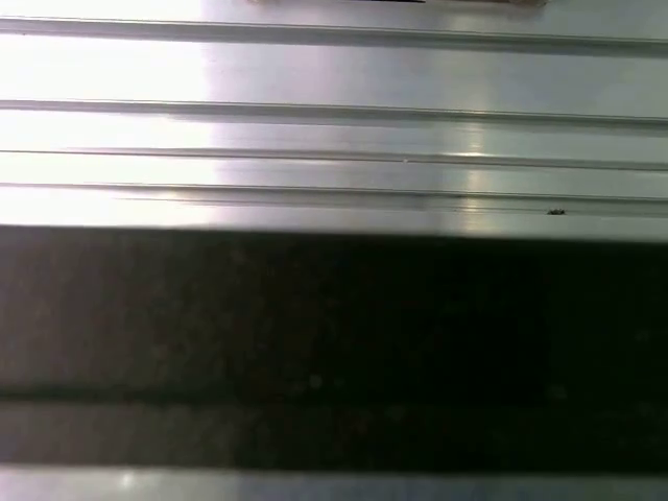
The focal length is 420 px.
Say the depth of the spot at pixel <593, 399>. [mm] Number only. -> 135
Say the depth of the spot at pixel <384, 420>. [mm] Number only. -> 131
Is the spot at pixel <497, 479> more remote from the camera than the spot at pixel <406, 16>? -> Nope.
Give the depth of the spot at pixel <116, 413> relative to the camera. [mm] Number only. -> 137
What is the distance between the camera and the spot at pixel <524, 309> (mm)? Number only. -> 160
